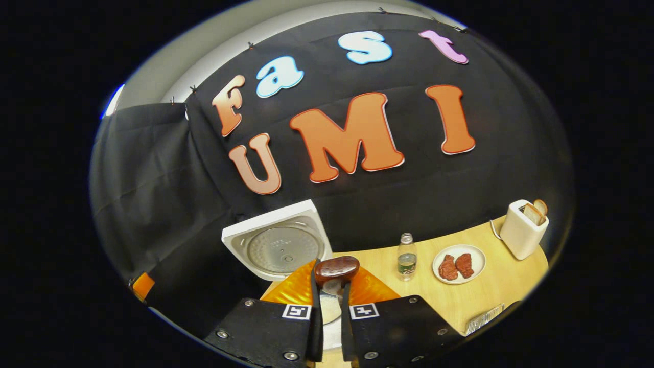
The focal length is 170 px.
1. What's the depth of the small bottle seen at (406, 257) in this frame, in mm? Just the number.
391
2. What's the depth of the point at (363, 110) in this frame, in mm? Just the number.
501
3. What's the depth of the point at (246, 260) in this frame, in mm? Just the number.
321
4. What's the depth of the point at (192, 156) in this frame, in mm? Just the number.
734
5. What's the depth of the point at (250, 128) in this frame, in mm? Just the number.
645
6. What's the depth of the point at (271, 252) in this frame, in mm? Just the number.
342
